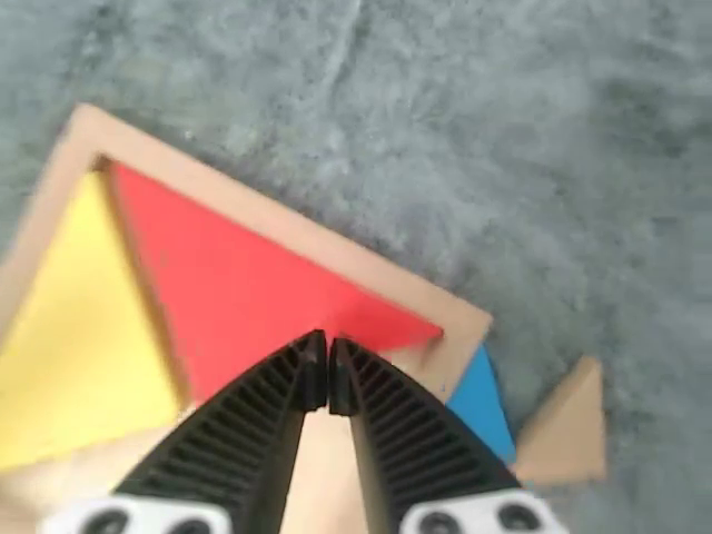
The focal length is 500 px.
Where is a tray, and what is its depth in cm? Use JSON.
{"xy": [290, 234], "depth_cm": 13.3}
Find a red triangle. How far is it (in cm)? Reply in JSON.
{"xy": [246, 279], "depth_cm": 13.3}
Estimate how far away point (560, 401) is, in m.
0.14
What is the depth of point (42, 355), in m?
0.13
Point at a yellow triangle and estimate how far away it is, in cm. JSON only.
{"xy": [67, 335], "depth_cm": 13.3}
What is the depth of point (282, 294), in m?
0.13
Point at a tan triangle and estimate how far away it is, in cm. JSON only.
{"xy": [567, 427], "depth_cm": 14.1}
